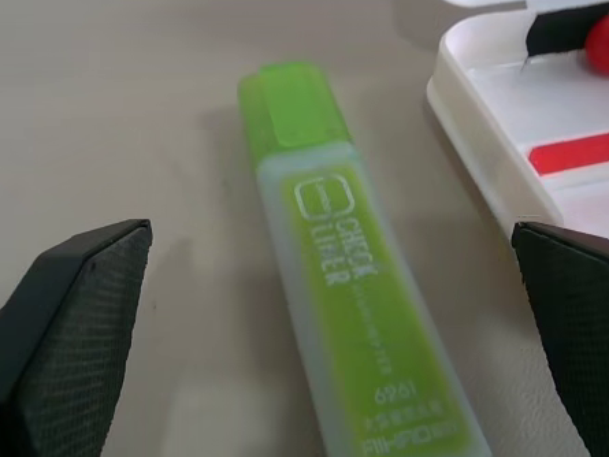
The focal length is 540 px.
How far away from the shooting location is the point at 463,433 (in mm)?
87

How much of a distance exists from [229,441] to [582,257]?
2.73 inches

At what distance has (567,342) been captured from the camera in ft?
0.272

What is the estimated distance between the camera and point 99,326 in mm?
76

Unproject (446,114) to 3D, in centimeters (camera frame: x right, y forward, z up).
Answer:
(3.9, 14.6, 3.1)

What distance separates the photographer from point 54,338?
0.207 feet

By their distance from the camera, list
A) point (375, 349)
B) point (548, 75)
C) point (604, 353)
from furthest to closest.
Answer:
1. point (548, 75)
2. point (375, 349)
3. point (604, 353)

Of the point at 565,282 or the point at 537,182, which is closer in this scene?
the point at 565,282

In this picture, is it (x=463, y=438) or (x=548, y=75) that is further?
(x=548, y=75)

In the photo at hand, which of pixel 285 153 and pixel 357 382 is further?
pixel 285 153

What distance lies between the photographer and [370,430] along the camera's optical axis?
0.286 feet

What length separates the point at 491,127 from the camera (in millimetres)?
126

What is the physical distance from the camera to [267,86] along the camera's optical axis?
13.9 cm

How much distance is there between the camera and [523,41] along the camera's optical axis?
6.27 inches

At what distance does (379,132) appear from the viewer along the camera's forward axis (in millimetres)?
154

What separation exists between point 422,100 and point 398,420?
103 mm

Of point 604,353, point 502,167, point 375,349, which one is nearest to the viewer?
point 604,353

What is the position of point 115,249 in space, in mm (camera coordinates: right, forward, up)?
(-29, 83, -3)

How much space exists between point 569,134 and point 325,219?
0.080 metres

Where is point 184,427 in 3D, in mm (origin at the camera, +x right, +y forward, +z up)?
(-23, 103, -37)

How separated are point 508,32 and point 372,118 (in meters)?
0.048

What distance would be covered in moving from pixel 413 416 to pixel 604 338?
0.102 ft

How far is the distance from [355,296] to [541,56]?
0.369 feet
